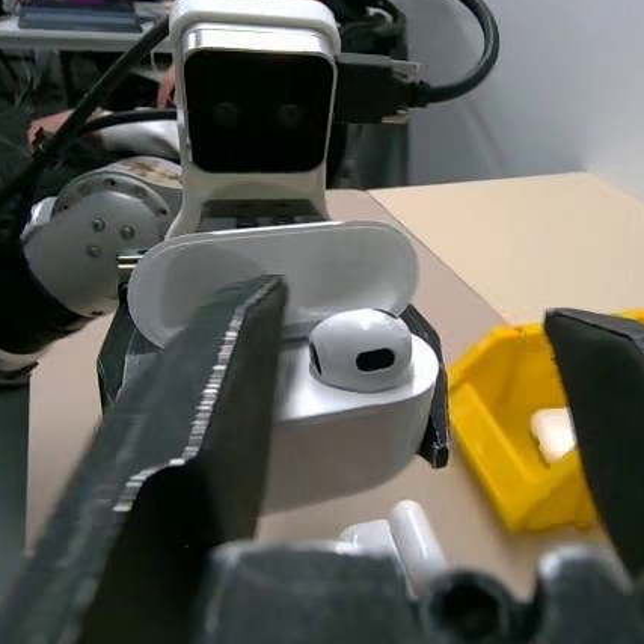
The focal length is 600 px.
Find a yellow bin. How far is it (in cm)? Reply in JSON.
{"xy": [507, 379], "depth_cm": 39.6}
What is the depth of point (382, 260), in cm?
13.1
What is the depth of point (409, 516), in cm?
33.3
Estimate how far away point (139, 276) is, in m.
0.118
